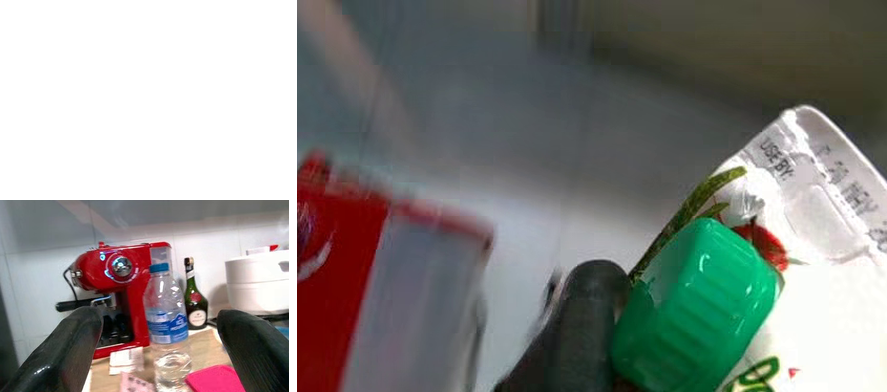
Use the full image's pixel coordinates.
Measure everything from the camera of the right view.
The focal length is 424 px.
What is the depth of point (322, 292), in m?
0.331
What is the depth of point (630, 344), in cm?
6.3
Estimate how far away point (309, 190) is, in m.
0.328
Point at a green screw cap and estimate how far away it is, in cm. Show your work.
Pixel: (696, 313)
Endpoints: (640, 386), (745, 241)
Size in the image = sqrt((745 - 640)**2 + (386 - 241)**2) = 179 px
Actual size ~ 2.8 cm
Distance = focal length * actual size / size in the image = 424 * 2.8 / 179 = 6.6 cm
